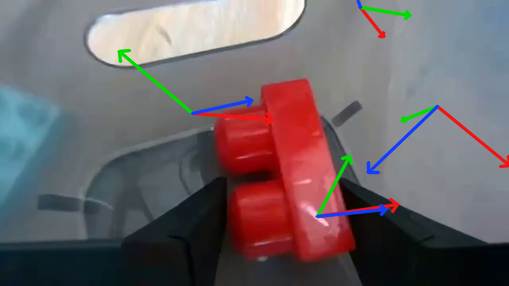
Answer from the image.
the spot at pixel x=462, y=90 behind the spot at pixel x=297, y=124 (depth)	2 inches
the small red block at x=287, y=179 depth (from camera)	3 inches
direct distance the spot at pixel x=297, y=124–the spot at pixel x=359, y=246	2 inches
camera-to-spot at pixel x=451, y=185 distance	5 inches
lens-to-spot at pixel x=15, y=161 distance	4 inches
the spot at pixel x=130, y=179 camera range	4 inches
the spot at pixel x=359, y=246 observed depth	3 inches
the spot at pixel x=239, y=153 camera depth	4 inches
